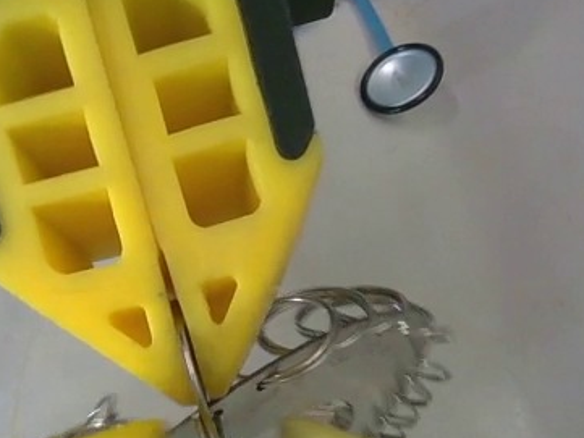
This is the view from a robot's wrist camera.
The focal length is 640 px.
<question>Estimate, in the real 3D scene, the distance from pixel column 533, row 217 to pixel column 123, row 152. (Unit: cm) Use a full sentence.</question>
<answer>As the crow flies, pixel column 533, row 217 to pixel column 123, row 152 is 27.1 cm.</answer>
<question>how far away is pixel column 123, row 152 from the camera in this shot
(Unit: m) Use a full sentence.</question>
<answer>From where the picture was taken, pixel column 123, row 152 is about 0.085 m away.</answer>
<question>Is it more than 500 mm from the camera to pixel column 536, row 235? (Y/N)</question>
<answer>N</answer>
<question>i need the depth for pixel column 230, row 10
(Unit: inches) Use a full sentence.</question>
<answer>From the lens, pixel column 230, row 10 is about 3.4 in away.</answer>
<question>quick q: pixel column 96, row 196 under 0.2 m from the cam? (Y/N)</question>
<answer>Y</answer>
